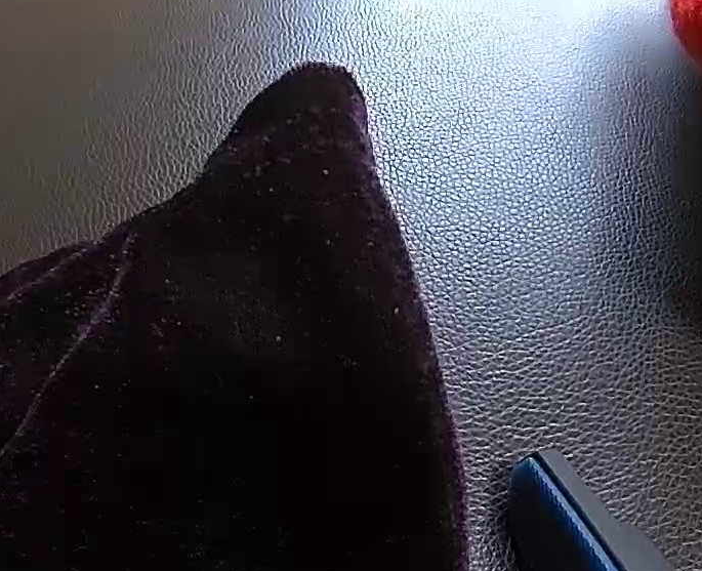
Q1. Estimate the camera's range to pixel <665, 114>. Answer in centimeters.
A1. roughly 22 centimeters

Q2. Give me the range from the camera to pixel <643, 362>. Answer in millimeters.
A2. roughly 159 millimeters

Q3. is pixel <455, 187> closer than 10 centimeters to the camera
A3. no

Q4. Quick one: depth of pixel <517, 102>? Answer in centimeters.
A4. roughly 22 centimeters

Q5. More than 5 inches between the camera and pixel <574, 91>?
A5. yes

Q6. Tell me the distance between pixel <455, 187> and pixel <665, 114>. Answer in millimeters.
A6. roughly 102 millimeters

